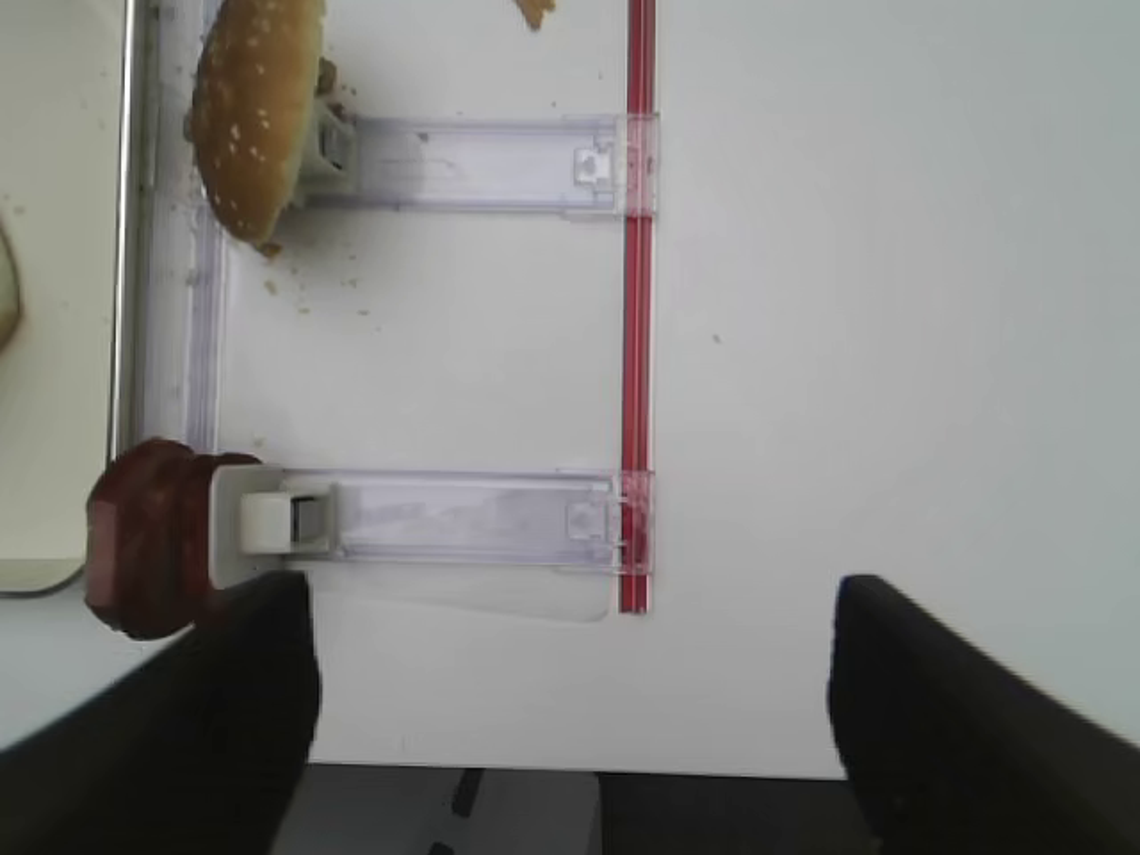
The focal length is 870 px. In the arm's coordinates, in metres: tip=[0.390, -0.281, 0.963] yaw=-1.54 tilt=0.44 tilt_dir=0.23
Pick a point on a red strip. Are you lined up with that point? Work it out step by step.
Red strip: pixel (635, 401)
Going straight down, the gripper lands at: (618, 520)
Gap right in the image ≈ 0.006 m
Gap up in the image ≈ 0.044 m
Image right, in the arm's axes = (cos(yaw), sin(yaw)) = (cos(-1.54), sin(-1.54)) = (0.031, -1.000)
Image up, in the arm's axes = (-sin(yaw), cos(yaw)) = (1.000, 0.031)
Move = gap right × image right + gap up × image up = 0.006 × (0.031, -1.000) + 0.044 × (1.000, 0.031) = (0.044, -0.005) m
New position = tip + move = (0.390, -0.281) + (0.044, -0.005) = (0.434, -0.286) m
Distance to move = √(0.044² + (-0.005)²) = 0.044 m
Lined up (within 0.02 m)? 0.044 ≥ 0.02, so no
